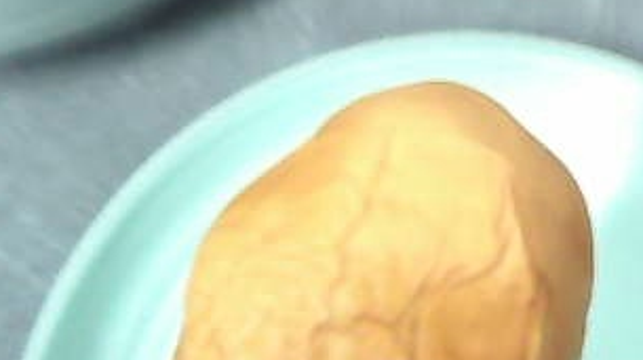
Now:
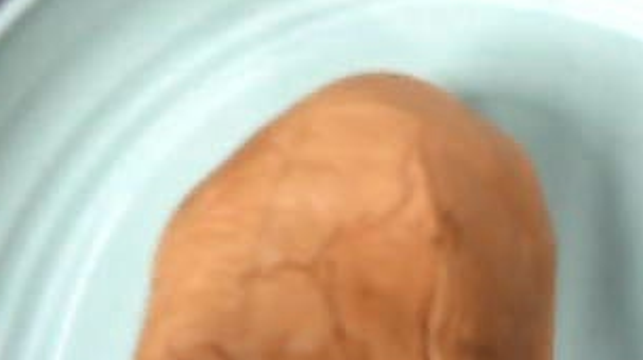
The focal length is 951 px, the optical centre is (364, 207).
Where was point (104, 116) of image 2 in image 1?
hidden
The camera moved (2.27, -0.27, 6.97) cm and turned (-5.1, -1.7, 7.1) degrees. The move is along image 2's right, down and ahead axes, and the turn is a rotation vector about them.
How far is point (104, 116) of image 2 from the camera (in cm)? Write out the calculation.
Match in image 1: hidden, so can't triangulate
Estimated depth: about 17.3 cm
